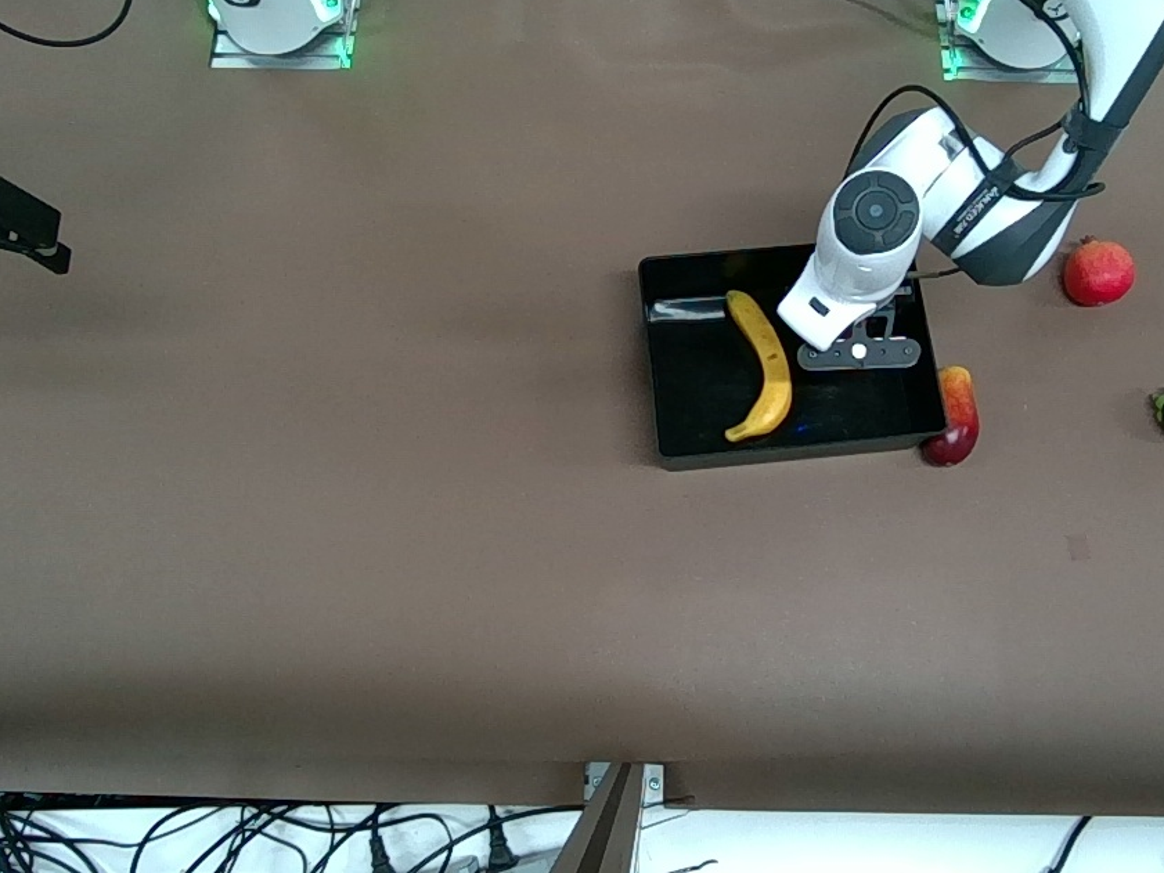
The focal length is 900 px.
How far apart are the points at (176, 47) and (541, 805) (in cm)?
111.1
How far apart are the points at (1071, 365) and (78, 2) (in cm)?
144.8
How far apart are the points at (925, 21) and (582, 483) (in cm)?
81.6
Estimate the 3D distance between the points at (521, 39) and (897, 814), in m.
1.078
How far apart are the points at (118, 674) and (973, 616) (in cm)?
95.6
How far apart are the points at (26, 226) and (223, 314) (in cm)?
54.0
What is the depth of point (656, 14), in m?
1.272
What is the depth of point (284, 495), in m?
1.065
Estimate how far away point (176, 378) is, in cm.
111.0
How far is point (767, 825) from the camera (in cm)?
95.6
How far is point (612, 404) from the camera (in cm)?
110.2
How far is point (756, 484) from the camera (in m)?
1.071
